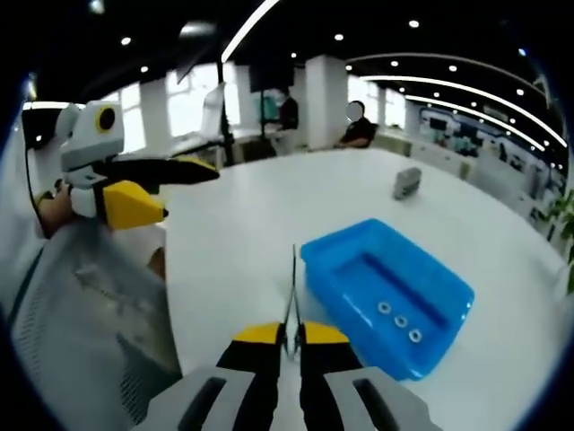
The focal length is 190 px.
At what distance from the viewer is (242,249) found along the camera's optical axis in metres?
0.28

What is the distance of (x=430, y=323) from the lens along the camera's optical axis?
0.15m

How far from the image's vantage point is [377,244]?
232 mm

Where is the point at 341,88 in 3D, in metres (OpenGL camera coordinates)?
(1.048, 2.868, -2.966)

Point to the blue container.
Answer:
(363, 254)

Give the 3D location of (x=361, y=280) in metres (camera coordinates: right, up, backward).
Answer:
(0.088, -0.061, -0.213)

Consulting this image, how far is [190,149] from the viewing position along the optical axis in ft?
2.01

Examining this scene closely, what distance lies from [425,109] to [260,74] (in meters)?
5.24

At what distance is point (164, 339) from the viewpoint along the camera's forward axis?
151 millimetres

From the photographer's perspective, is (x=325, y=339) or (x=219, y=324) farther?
(x=219, y=324)

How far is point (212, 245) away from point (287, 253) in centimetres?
12.2

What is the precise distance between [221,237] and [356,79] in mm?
5362

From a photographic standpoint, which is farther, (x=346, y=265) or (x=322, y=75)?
(x=322, y=75)

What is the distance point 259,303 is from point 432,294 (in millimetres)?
198

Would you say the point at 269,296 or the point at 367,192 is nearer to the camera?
the point at 269,296

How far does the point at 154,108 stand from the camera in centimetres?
236.9

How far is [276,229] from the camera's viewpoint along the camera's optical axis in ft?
1.03

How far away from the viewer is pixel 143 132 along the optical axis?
2495 millimetres
